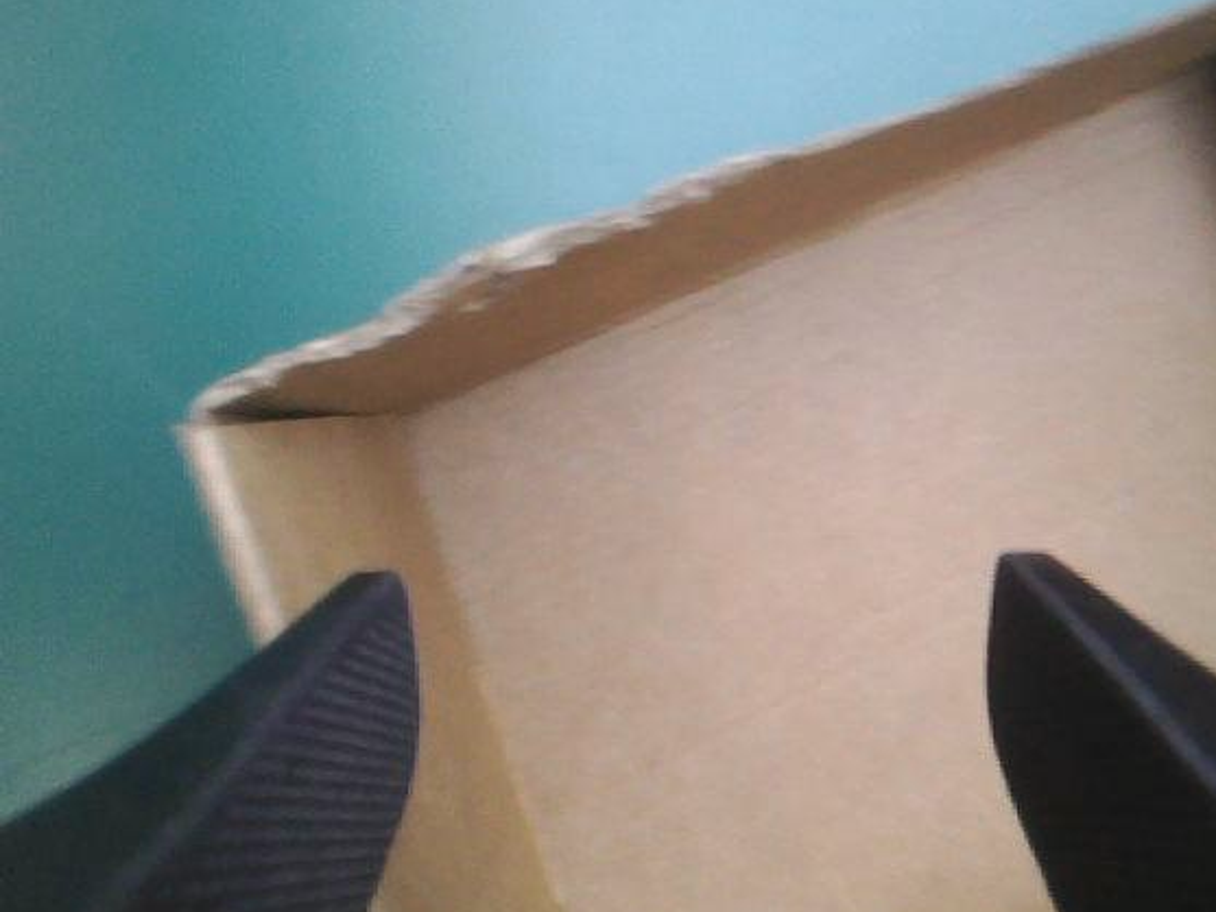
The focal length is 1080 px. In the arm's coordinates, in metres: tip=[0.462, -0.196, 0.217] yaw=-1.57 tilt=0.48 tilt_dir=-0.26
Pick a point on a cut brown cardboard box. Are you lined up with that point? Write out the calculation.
Cut brown cardboard box: at (695, 459)
Spot straight below the gripper: (621, 549)
Error right in the picture ≈ 0.017 m
Error up in the picture ≈ 0.020 m
Picture right, in the arm's axes = (cos(yaw), sin(yaw)) = (cos(-1.57), sin(-1.57)) = (0.001, -1.000)
Picture up, in the arm's axes = (-sin(yaw), cos(yaw)) = (1.000, 0.001)
Move = error right * picture right + error up * picture up = 0.017 * (0.001, -1.000) + 0.020 * (1.000, 0.001) = (0.020, -0.017) m
Target = tip + move = (0.462, -0.196) + (0.020, -0.017) = (0.482, -0.213) m
Distance to move = sqrt(0.020^2 + (-0.017)^2) = 0.026 m
Lined up (within 0.02 m)? 0.026 >= 0.02, so no
